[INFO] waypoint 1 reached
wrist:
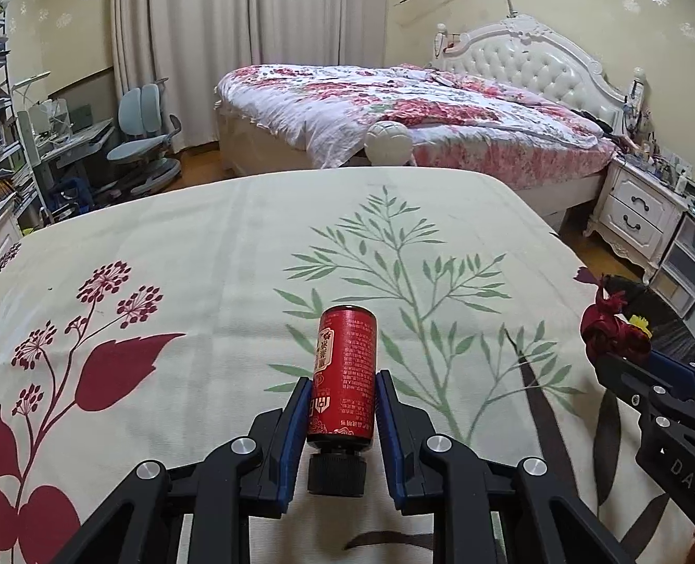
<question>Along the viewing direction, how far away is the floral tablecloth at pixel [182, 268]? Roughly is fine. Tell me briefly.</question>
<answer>23 centimetres.</answer>
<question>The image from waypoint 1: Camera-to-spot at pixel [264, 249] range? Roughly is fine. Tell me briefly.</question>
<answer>24 centimetres.</answer>
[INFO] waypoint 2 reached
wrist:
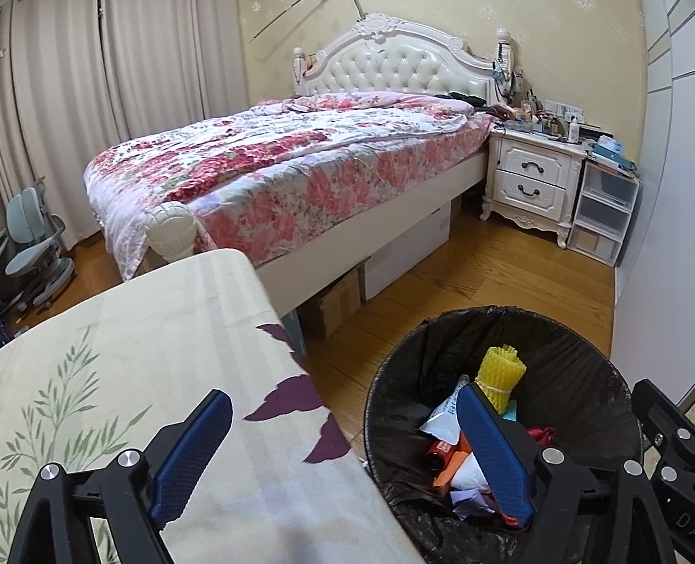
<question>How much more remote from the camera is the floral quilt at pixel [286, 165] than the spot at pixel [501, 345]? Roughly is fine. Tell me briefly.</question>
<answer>37 centimetres more distance.</answer>
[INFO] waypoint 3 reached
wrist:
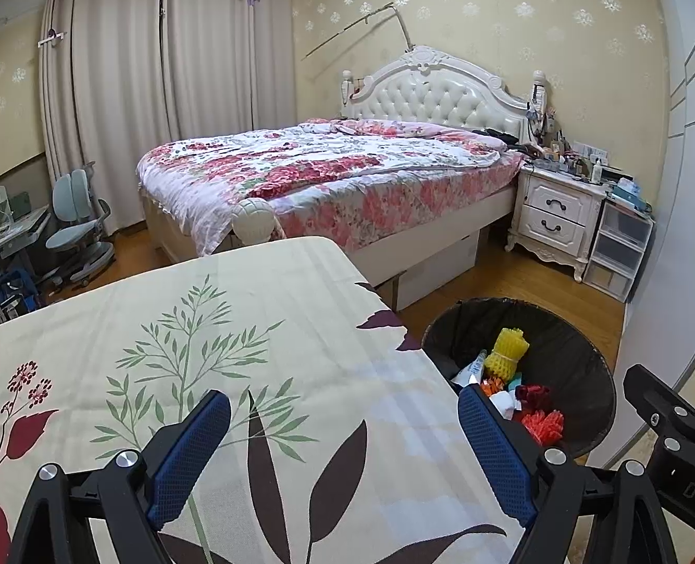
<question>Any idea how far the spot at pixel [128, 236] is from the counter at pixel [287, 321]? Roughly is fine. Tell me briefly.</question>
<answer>277 centimetres or so.</answer>
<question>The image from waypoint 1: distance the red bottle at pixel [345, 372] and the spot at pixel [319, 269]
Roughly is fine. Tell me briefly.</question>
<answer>Close to 13 centimetres.</answer>
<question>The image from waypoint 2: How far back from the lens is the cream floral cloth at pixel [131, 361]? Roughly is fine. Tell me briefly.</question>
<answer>I'd estimate 20 centimetres.</answer>
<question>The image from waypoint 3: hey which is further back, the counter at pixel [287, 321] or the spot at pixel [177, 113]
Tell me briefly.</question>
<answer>I'd go with the spot at pixel [177, 113].</answer>
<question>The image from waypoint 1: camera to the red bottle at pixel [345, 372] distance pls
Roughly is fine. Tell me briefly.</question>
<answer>It's 11 centimetres away.</answer>
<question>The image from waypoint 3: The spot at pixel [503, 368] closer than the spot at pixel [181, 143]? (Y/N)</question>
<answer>Y.</answer>
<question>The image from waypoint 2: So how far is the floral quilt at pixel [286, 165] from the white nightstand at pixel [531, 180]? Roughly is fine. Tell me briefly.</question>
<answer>About 134 centimetres, straight-line.</answer>
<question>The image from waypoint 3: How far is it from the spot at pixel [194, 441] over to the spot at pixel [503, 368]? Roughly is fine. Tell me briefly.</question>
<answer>Straight line: 44 centimetres.</answer>
